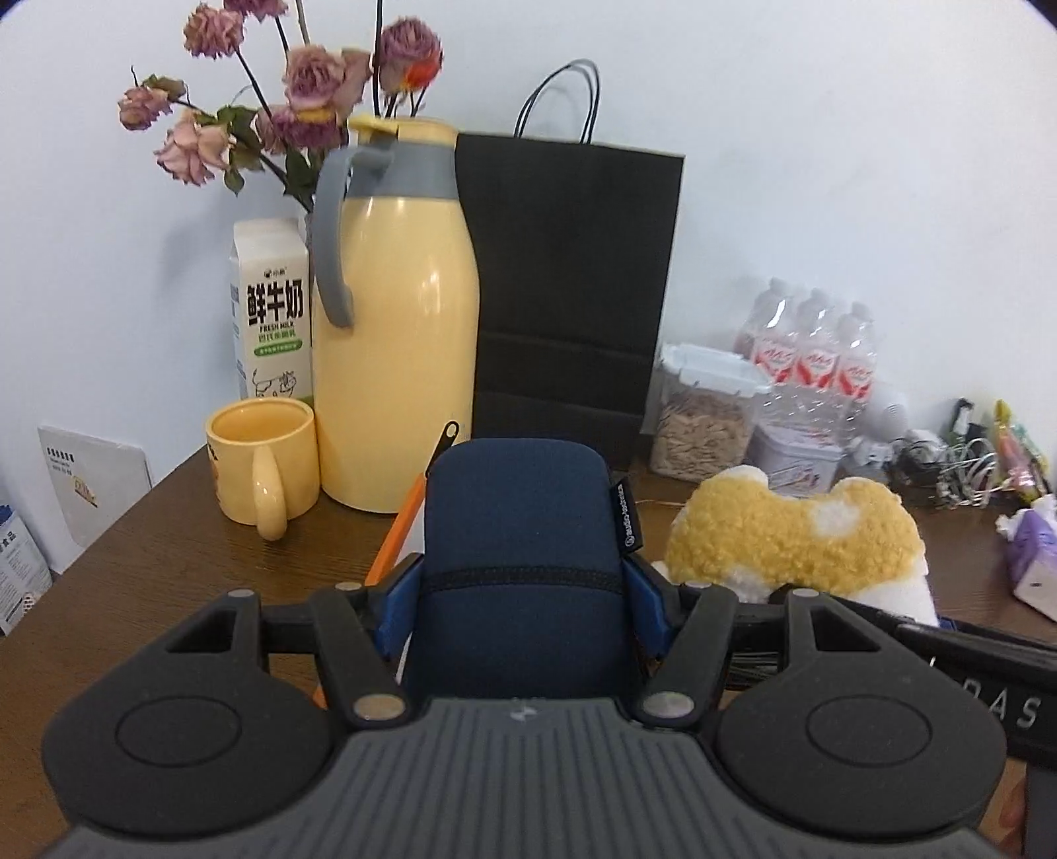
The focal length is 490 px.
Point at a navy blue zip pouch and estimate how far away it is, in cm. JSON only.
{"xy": [521, 521], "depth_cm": 13.6}
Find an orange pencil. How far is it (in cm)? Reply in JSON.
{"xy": [399, 528], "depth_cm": 26.6}
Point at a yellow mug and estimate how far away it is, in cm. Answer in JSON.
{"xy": [259, 462], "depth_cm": 31.5}
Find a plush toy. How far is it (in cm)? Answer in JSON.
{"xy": [792, 528], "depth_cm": 14.1}
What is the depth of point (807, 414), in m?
0.538
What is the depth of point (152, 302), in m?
0.592
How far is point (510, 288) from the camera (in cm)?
46.4
